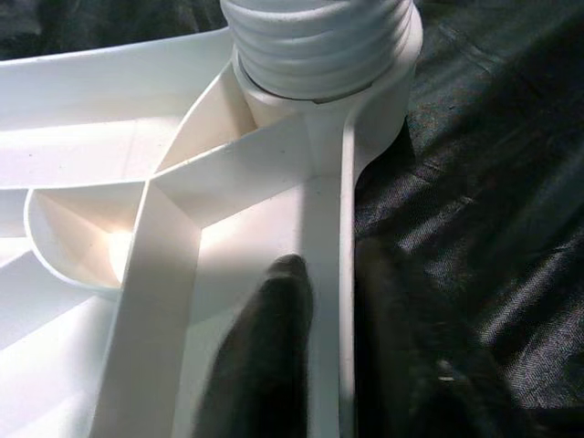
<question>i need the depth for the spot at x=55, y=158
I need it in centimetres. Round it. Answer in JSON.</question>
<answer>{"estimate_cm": 19}</answer>
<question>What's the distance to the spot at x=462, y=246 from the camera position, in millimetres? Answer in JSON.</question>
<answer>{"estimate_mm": 113}</answer>
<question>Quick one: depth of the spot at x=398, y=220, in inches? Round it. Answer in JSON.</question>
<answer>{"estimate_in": 5}</answer>
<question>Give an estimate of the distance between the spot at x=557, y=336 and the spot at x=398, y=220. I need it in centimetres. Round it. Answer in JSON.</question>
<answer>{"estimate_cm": 5}</answer>
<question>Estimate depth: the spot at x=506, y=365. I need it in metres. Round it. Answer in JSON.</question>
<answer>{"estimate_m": 0.10}</answer>
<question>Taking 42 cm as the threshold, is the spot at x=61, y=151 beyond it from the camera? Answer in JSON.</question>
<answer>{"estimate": false}</answer>
